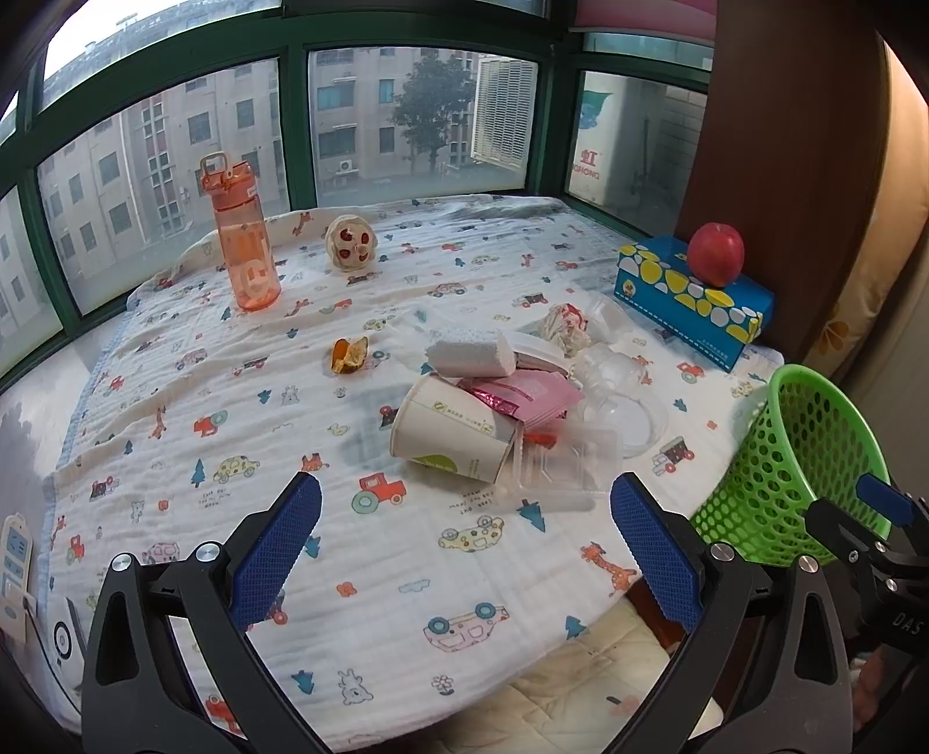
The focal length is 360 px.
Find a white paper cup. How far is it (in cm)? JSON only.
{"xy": [443, 428], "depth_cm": 25.7}
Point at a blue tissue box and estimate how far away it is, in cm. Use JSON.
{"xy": [714, 320], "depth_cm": 36.9}
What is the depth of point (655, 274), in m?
0.425
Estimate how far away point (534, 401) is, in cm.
25.5
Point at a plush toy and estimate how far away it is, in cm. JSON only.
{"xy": [349, 236], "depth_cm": 48.6}
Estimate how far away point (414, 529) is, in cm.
24.8
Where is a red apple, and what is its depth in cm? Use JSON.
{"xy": [714, 250], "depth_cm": 34.9}
